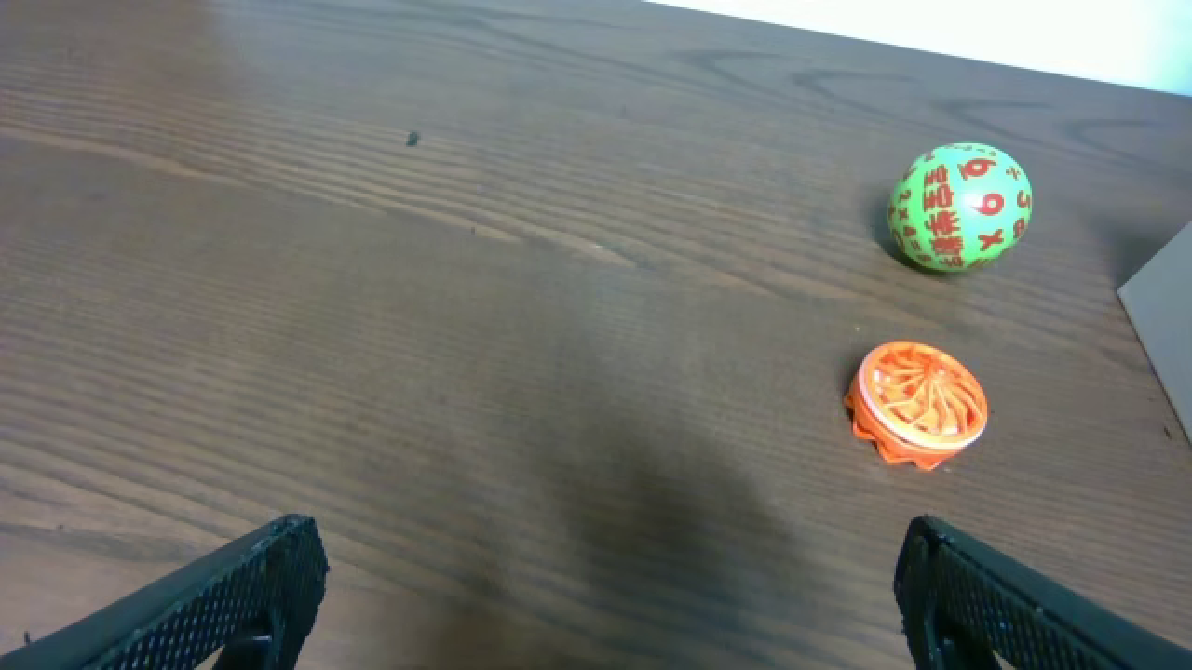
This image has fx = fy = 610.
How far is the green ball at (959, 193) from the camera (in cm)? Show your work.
True size ≈ 6.3 cm
Endpoints: (959, 144), (959, 270)
Size in pixels = 270 - 144 = 126 px
Depth = focal length · true size / size in pixels = 610 · 6.3 / 126 = 30.5 cm
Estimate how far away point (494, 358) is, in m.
0.269
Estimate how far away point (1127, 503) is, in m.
0.248
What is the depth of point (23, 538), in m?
0.202
